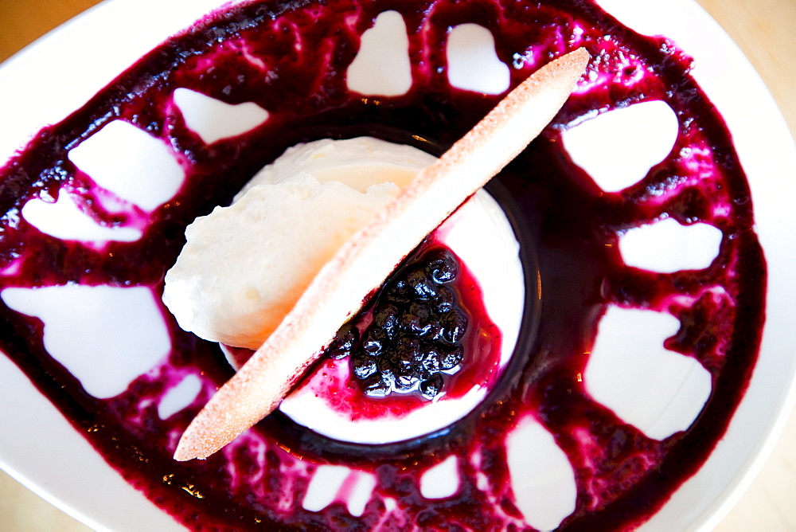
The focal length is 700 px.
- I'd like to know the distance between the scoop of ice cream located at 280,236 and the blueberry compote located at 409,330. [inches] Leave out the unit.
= 1.6
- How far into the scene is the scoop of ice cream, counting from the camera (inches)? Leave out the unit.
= 6.1
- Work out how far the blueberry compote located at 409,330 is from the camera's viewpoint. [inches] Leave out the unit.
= 6.8
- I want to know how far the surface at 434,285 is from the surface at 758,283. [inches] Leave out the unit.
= 3.2
